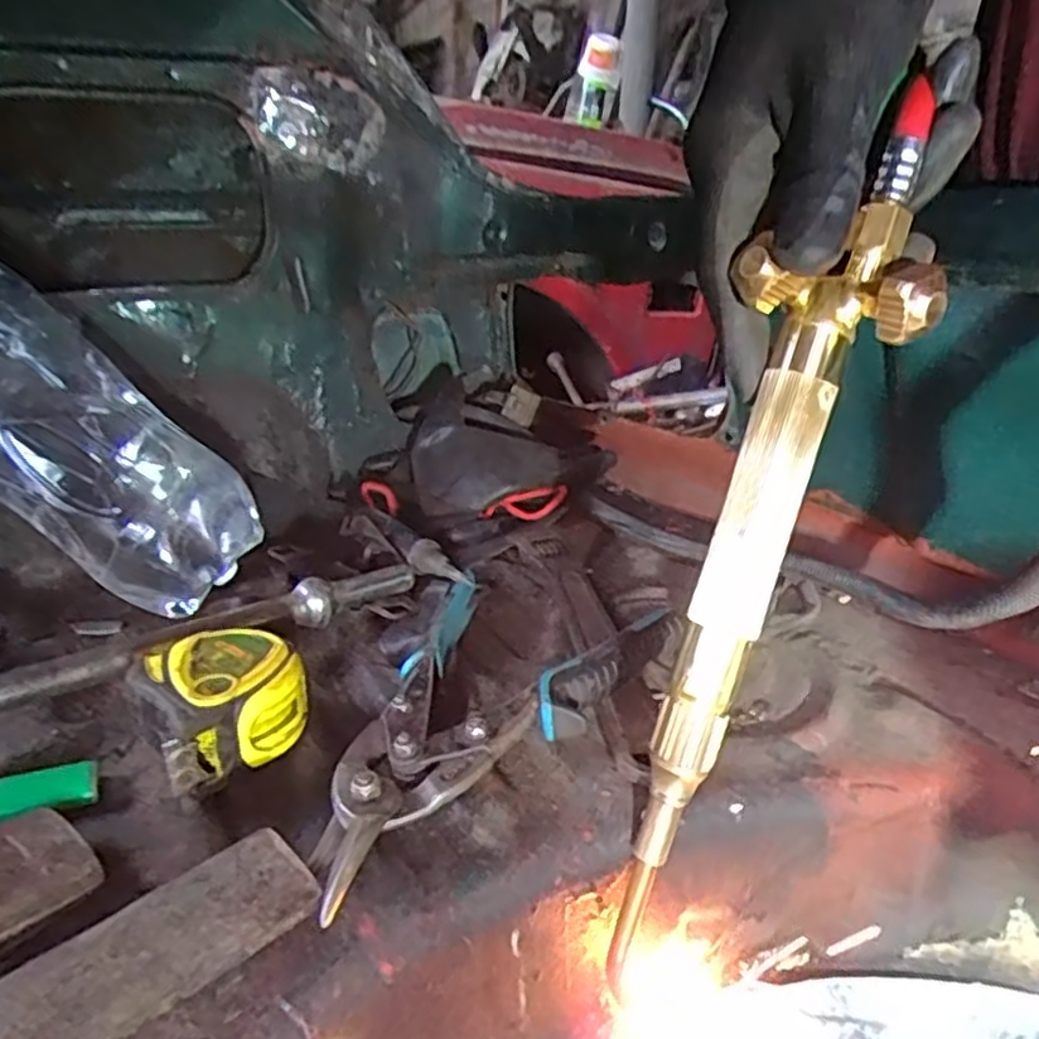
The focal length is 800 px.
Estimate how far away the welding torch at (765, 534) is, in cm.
29.5
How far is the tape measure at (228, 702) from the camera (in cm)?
34.5
